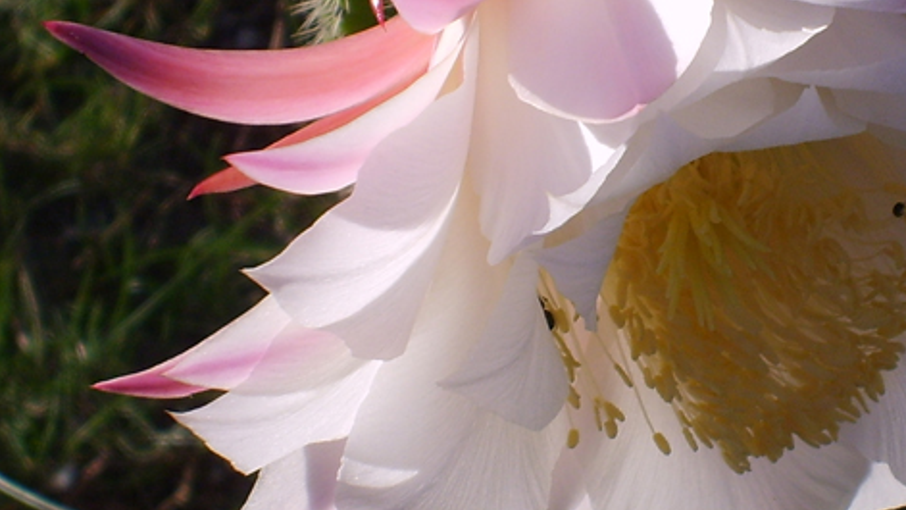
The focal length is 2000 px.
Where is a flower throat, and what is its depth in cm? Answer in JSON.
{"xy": [778, 291], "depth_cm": 28.7}
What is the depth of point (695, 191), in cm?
28.2
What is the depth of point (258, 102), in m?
0.258
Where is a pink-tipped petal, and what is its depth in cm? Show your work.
Pixel: (258, 72)
Endpoints: (47, 25), (420, 72)
Size in the image = √((420 − 47)² + (72 − 25)²) = 376 px
Real size ≈ 4.9 cm
Distance from the camera = focal length × real size ÷ size in the image = 2000 × 4.9 ÷ 376 = 26.1 cm
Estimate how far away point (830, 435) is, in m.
0.289
